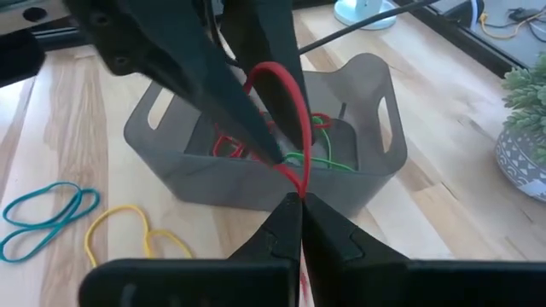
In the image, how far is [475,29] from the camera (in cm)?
43.2

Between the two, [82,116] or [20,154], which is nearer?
[20,154]

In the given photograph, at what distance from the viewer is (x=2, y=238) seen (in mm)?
227

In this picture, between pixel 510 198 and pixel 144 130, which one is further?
pixel 510 198

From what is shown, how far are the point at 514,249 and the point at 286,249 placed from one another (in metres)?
0.261

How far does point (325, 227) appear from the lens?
0.076m

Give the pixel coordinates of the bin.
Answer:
(265,162)

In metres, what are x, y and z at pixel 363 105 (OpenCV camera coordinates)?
(0.097, -0.056, 0.304)

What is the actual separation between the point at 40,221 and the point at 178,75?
0.230 m

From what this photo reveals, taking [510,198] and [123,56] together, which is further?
[510,198]

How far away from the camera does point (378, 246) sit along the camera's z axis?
65 mm

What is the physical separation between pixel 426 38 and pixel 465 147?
0.723 ft

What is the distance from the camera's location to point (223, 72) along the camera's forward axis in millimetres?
91

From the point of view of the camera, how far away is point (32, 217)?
0.783 feet

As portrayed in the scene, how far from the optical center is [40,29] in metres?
0.399

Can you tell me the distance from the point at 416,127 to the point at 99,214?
1.088 feet

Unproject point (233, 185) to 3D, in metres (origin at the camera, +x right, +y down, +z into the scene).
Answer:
(-0.031, 0.021, 0.206)

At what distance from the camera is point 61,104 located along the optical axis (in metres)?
0.327
